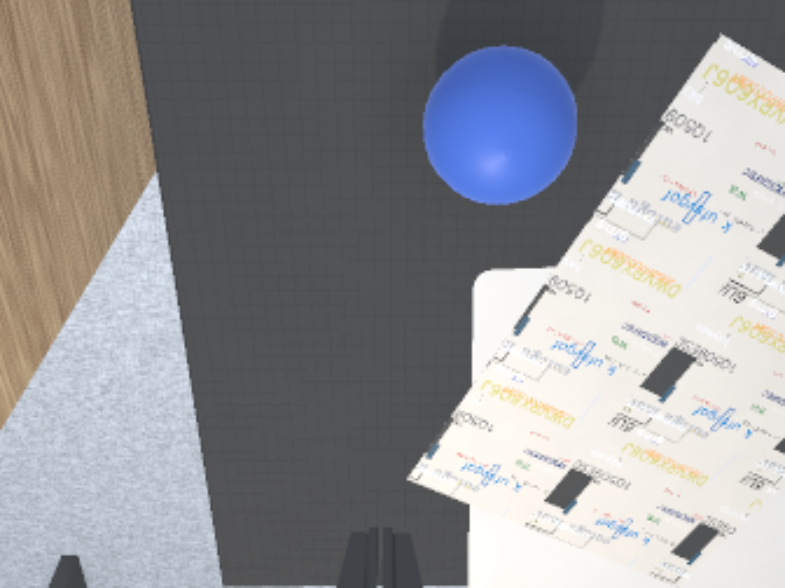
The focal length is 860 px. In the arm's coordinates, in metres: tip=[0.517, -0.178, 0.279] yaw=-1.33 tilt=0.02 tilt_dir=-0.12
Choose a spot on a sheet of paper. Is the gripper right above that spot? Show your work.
Sheet of paper: at (718, 320)
Where the gripper would land: (381, 37)
Gap right in the picture ≈ 0.186 m
Gap up in the picture ≈ -0.145 m
Picture right, in the arm's axes = (cos(yaw), sin(yaw)) = (cos(-1.33), sin(-1.33)) = (0.238, -0.971)
Picture up, in the arm's axes = (-sin(yaw), cos(yaw)) = (0.971, 0.238)
Move = gap right × picture right + gap up × picture up = 0.186 × (0.238, -0.971) + (-0.145) × (0.971, 0.238) = (-0.097, -0.215) m
New position = tip + move = (0.517, -0.178) + (-0.097, -0.215) = (0.420, -0.393) m
Length of the move = √((-0.097)² + (-0.215)²) = 0.236 m
Lined up (within 0.02 m)? 0.236 ≥ 0.02, so no
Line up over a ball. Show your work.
Ball: at (501, 124)
Where the gripper would land: (381, 37)
Gap right in the picture ≈ 0.048 m
Gap up in the picture ≈ -0.018 m
Picture right, in the arm's axes = (cos(yaw), sin(yaw)) = (cos(-1.33), sin(-1.33)) = (0.238, -0.971)
Picture up, in the arm's axes = (-sin(yaw), cos(yaw)) = (0.971, 0.238)
Move = gap right × picture right + gap up × picture up = 0.048 × (0.238, -0.971) + (-0.018) × (0.971, 0.238) = (-0.006, -0.051) m
New position = tip + move = (0.517, -0.178) + (-0.006, -0.051) = (0.511, -0.229) m
Length of the move = √((-0.006)² + (-0.051)²) = 0.051 m
Already lined up (within 0.02 m)? 0.051 ≥ 0.02, so no
